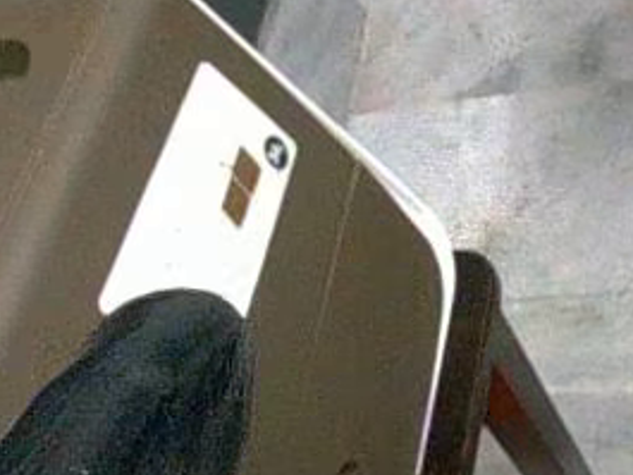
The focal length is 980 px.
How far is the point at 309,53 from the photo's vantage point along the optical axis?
1309 millimetres

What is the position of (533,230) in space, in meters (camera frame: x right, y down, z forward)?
(0.233, -0.008, 1.037)

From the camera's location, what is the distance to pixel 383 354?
397 mm

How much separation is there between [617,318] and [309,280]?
65.3 cm

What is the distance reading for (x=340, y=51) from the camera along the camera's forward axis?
1291mm

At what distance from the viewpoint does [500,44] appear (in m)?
1.19

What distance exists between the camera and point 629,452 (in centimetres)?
87.0

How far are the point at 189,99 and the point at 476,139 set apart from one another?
0.83m

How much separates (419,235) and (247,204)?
110 millimetres

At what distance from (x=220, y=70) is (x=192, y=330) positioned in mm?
271

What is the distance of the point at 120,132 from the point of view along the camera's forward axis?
0.32 m

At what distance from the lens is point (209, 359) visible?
0.09m

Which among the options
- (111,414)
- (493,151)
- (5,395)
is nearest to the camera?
(111,414)

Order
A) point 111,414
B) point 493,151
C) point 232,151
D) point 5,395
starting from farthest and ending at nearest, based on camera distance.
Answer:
point 493,151 > point 232,151 > point 5,395 > point 111,414

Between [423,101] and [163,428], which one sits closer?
[163,428]

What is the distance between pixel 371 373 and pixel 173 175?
117 mm

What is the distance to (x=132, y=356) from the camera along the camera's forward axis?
3.28 inches

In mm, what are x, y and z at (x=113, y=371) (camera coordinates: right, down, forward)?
(-16, 11, 81)

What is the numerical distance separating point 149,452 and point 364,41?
123.8cm

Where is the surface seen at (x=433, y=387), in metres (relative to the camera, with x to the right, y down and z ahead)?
(0.051, 0.066, 0.423)

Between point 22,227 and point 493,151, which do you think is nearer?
point 22,227

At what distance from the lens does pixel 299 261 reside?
14.34 inches

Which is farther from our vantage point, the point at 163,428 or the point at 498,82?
the point at 498,82
